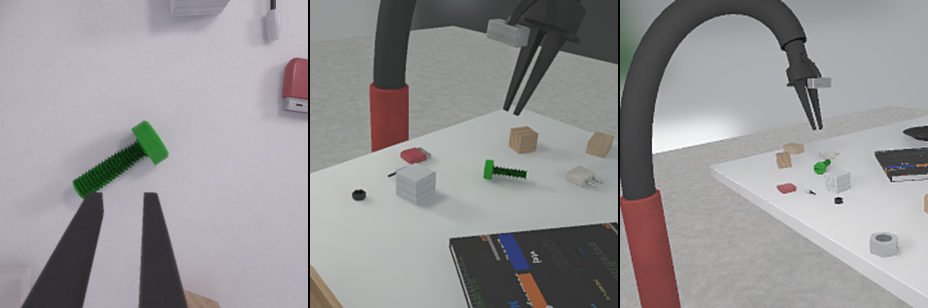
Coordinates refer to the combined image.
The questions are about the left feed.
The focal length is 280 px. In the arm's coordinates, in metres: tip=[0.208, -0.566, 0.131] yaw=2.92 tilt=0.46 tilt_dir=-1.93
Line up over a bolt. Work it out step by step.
Bolt: at (123, 160)
Going straight down, the gripper lands at: (129, 166)
Error right in the picture ≈ -0.003 m
Error up in the picture ≈ 0.006 m
Picture right, in the arm's axes = (cos(yaw), sin(yaw)) = (cos(2.92), sin(2.92)) = (-0.976, 0.220)
Picture up, in the arm's axes = (-sin(yaw), cos(yaw)) = (-0.220, -0.976)
Move = error right · picture right + error up · picture up = -0.003 · (-0.976, 0.220) + 0.006 · (-0.220, -0.976) = (0.002, -0.007) m
Target = tip + move = (0.208, -0.566) + (0.002, -0.007) = (0.210, -0.573) m
Distance to move = √(0.002² + (-0.007)²) = 0.007 m
Lined up before the move (within 0.02 m)? 0.007 < 0.02, so yes
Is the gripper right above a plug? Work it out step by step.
Plug: at (307, 86)
Going straight down, the gripper lands at: (129, 166)
Error right in the picture ≈ 0.130 m
Error up in the picture ≈ 0.058 m
Picture right, in the arm's axes = (cos(yaw), sin(yaw)) = (cos(2.92), sin(2.92)) = (-0.976, 0.220)
Picture up, in the arm's axes = (-sin(yaw), cos(yaw)) = (-0.220, -0.976)
Move = error right · picture right + error up · picture up = 0.130 · (-0.976, 0.220) + 0.058 · (-0.220, -0.976) = (-0.140, -0.028) m
Target = tip + move = (0.208, -0.566) + (-0.140, -0.028) = (0.068, -0.594) m
Distance to move = √((-0.140)² + (-0.028)²) = 0.143 m
Lined up (within 0.02 m)? 0.143 ≥ 0.02, so no
